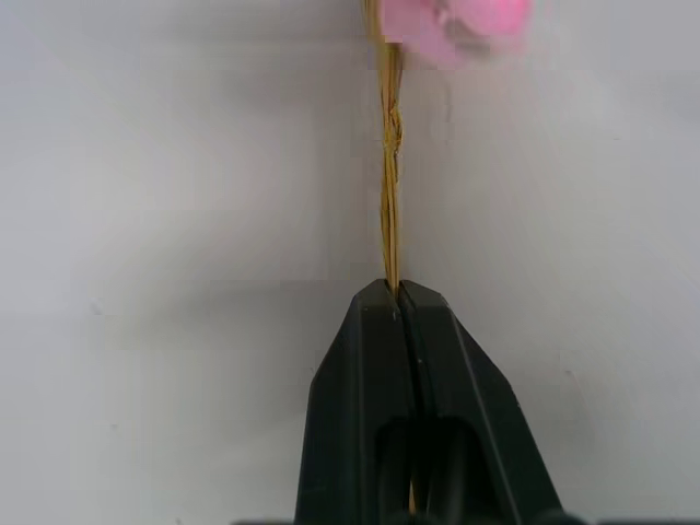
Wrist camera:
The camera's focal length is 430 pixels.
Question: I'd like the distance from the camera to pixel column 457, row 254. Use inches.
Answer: 4.3 inches

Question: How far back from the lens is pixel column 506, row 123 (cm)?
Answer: 11.3 centimeters

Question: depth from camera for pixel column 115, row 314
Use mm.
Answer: 109 millimeters

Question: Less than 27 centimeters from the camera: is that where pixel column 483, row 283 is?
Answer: Yes

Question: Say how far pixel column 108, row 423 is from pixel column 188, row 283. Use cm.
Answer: 4.1 centimeters

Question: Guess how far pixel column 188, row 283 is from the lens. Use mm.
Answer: 108 millimeters

